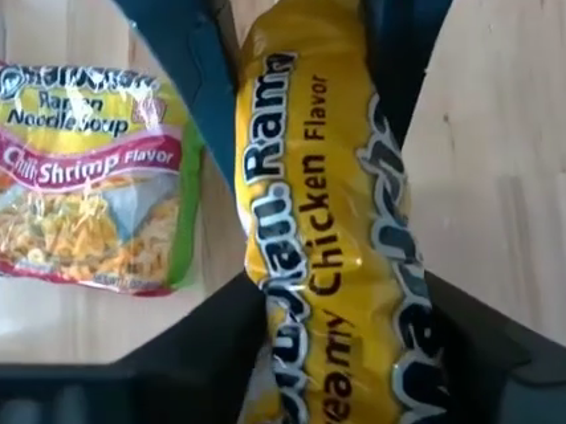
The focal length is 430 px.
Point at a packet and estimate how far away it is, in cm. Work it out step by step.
Pixel: (80, 139)
Opposite edges: (62, 282), (76, 67)
Size in the image = √((76 − 62)² + (282 − 67)²) = 215 px
Real size ≈ 10.3 cm
Distance = focal length × real size / size in the image = 430 × 10.3 / 215 = 20.6 cm
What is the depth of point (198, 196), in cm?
21.0
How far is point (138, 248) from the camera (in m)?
0.186
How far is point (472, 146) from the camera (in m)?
0.179
